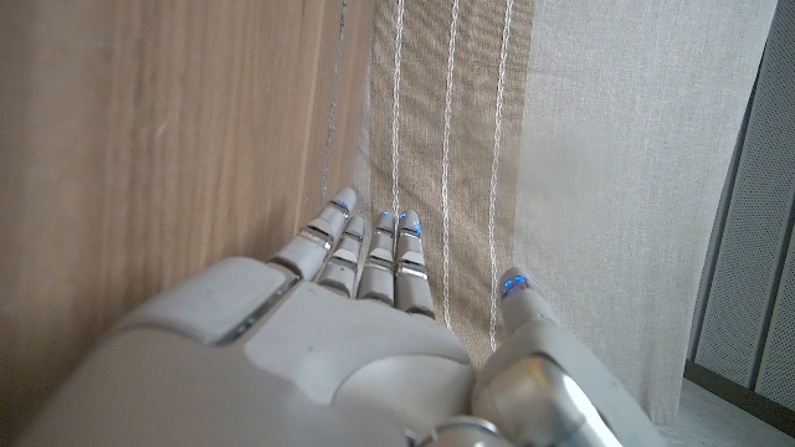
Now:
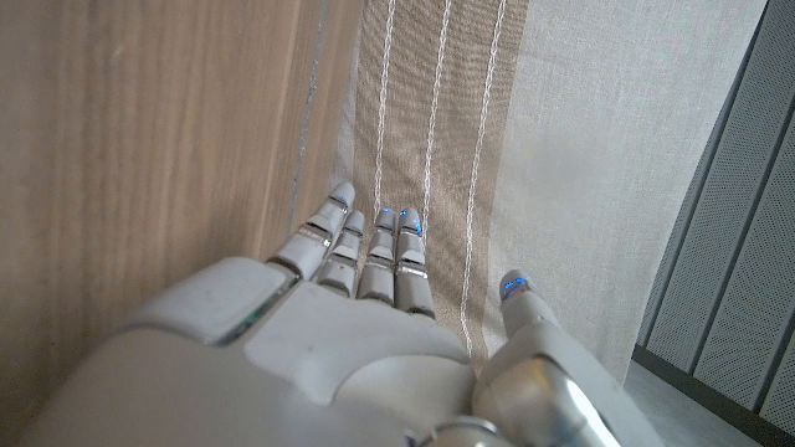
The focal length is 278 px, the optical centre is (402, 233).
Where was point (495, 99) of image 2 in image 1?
[507, 119]
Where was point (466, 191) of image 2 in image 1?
[486, 212]
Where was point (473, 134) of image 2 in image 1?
[489, 155]
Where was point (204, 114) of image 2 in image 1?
[238, 174]
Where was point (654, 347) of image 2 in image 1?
[704, 360]
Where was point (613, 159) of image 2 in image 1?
[636, 166]
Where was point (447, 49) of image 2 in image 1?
[456, 76]
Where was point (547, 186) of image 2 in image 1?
[569, 200]
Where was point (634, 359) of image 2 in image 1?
[686, 377]
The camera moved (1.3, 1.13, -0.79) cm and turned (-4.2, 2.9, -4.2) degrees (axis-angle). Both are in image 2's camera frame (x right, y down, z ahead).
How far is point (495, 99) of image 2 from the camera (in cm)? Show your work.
In image 1: (507, 119)
Lens distortion: small, but non-square pixels can throw off triangulation
Estimated depth: about 57.0 cm
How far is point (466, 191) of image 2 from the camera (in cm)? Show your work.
In image 1: (486, 212)
Lens distortion: small
Corrected for the turn = (486, 212) rotated by (4.2, -2.9, 4.2) degrees = (473, 197)
Shift in x = 473 - 466 = 7 px, too small to triangulate
Estimated depth: about 60.7 cm
